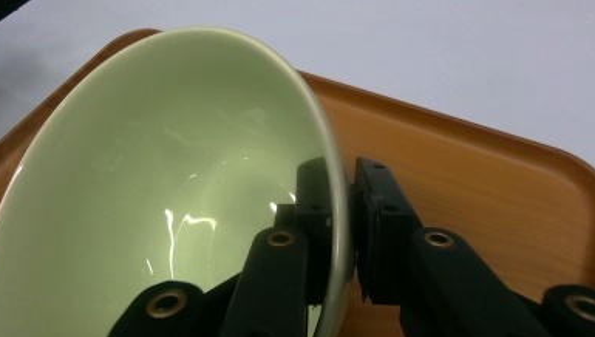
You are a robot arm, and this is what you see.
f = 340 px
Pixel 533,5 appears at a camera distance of 25 centimetres.
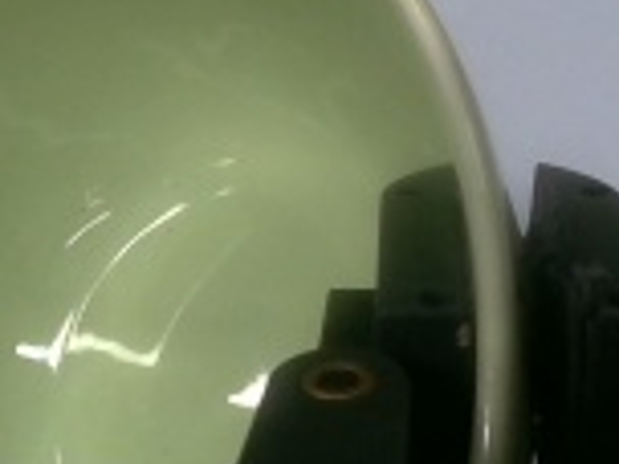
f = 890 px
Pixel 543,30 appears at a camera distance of 27 centimetres.
